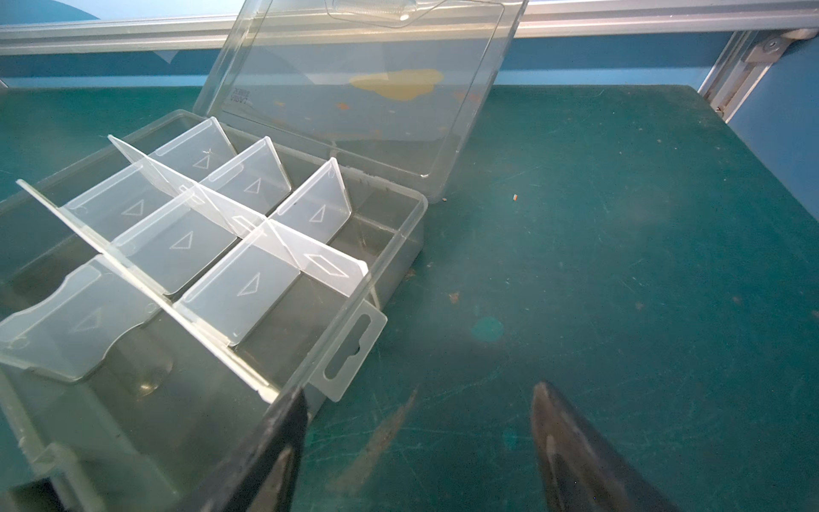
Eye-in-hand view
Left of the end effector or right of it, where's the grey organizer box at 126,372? Left, I think.
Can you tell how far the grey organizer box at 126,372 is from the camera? It's roughly 17.9 centimetres from the lens.
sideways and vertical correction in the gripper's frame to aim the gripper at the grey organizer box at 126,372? Go 17.7 centimetres to the left and 5.8 centimetres down.
